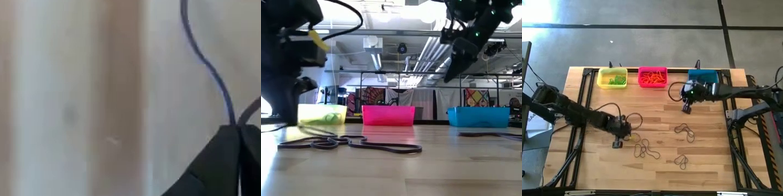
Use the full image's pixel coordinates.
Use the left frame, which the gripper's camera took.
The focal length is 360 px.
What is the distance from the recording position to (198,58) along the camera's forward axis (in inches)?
4.79

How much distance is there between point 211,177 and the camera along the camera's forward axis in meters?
0.070

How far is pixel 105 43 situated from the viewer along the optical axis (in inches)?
5.02

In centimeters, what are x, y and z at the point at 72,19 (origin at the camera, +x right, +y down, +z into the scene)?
(-1.9, -2.7, 13.0)

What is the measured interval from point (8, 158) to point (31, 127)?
13mm

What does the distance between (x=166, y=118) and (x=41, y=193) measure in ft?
0.161

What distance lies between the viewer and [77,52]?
0.424ft

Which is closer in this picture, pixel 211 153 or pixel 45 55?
pixel 211 153

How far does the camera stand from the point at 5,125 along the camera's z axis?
134 millimetres

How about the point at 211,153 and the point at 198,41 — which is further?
the point at 198,41

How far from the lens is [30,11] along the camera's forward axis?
0.434ft

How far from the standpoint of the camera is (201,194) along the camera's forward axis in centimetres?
6.4

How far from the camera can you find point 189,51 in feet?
0.401

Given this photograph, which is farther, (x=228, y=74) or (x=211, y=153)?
(x=228, y=74)

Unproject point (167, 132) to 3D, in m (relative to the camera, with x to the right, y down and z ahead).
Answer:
(0.013, 0.012, 0.124)

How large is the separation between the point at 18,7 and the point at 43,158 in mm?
53

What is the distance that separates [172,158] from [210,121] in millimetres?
18

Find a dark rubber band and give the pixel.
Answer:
(259,11)
